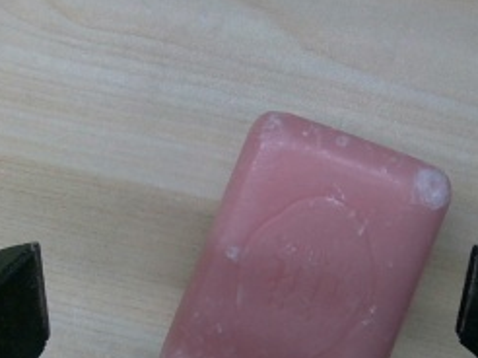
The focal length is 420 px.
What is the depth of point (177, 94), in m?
0.141
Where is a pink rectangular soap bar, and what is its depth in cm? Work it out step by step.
Pixel: (307, 283)
Endpoints: (206, 242), (400, 320)
Size in pixels = √((400 - 206)² + (320 - 242)²) = 209 px
True size ≈ 5.1 cm
Depth = focal length · true size / size in pixels = 420 · 5.1 / 209 = 10.2 cm
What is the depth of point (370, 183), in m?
0.102
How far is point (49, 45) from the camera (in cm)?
14.8
